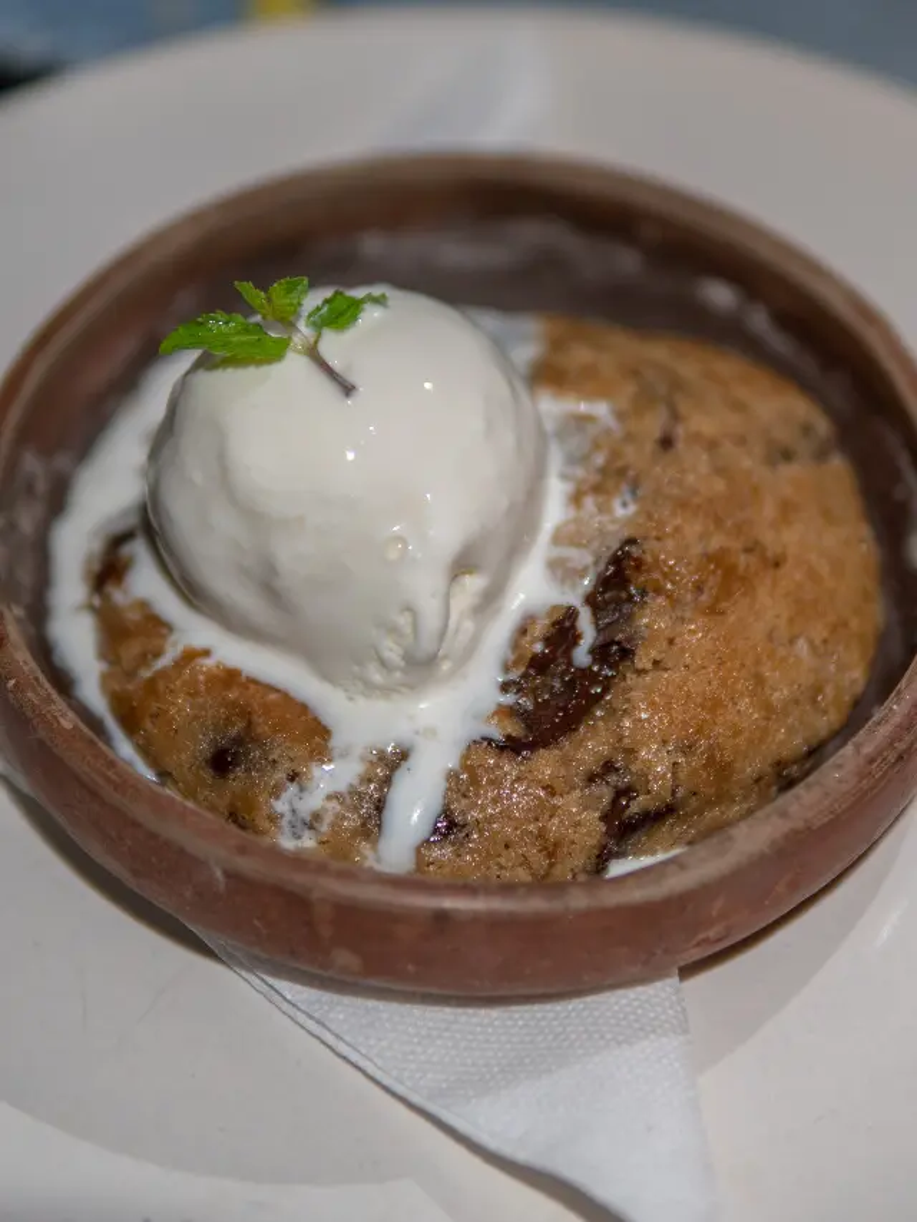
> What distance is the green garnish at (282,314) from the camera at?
29.2 centimeters.
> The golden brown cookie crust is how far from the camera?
30.4 centimeters.
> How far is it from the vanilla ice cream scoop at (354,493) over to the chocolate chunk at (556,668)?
4.2 centimeters.
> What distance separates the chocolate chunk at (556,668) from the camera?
30.1 centimeters.
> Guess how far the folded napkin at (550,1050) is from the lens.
28.8 centimeters.
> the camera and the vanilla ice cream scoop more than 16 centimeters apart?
Yes.
